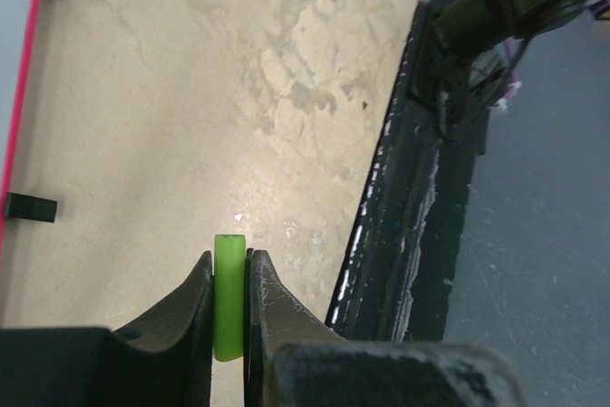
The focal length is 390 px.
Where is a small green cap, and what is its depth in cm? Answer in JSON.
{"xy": [229, 294], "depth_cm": 12.6}
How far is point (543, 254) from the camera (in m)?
0.418
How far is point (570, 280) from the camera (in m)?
0.430
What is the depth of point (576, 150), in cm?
48.8
